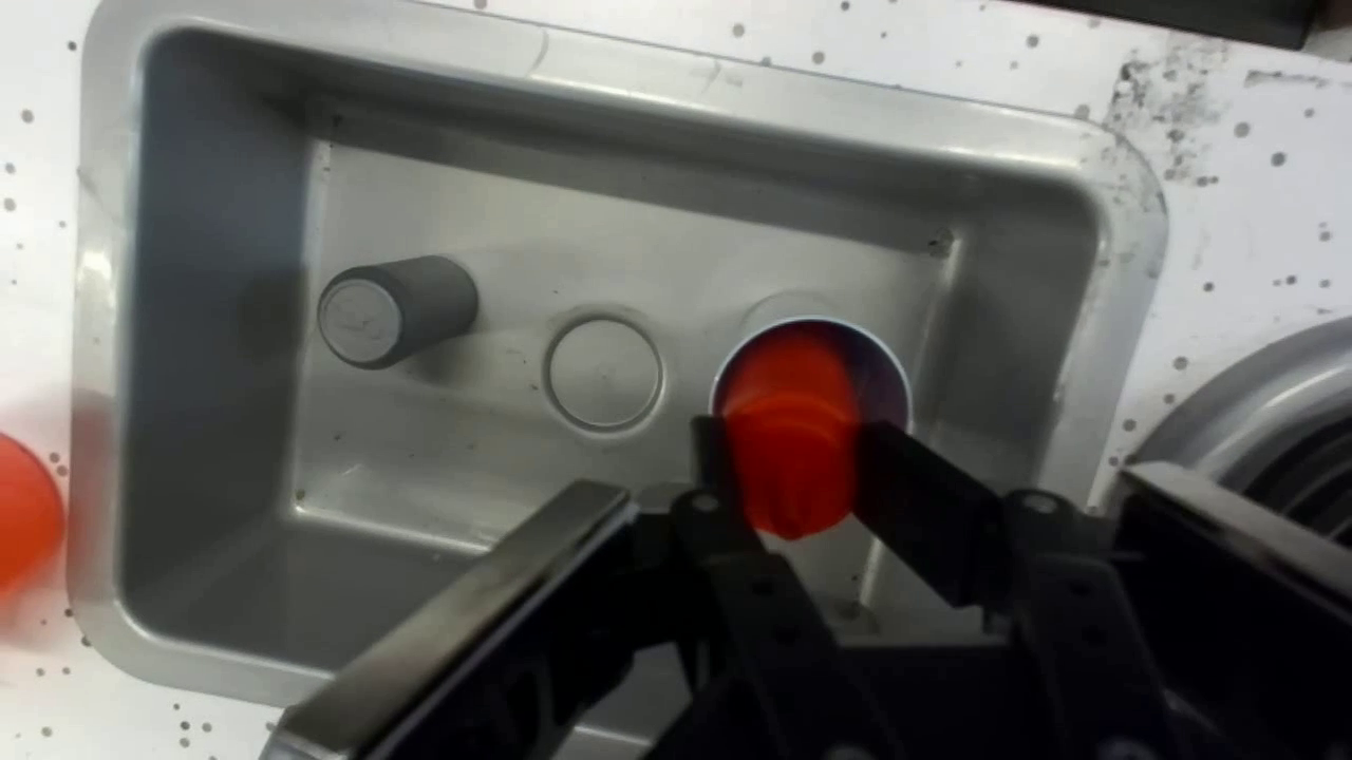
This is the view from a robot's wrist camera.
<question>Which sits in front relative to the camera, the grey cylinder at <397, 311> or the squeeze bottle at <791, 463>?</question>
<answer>squeeze bottle</answer>
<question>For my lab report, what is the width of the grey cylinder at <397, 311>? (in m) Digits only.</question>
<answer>0.025</answer>
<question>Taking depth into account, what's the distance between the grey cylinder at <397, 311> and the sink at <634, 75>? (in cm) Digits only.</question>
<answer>8.6</answer>
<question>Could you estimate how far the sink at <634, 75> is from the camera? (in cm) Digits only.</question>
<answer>17.5</answer>
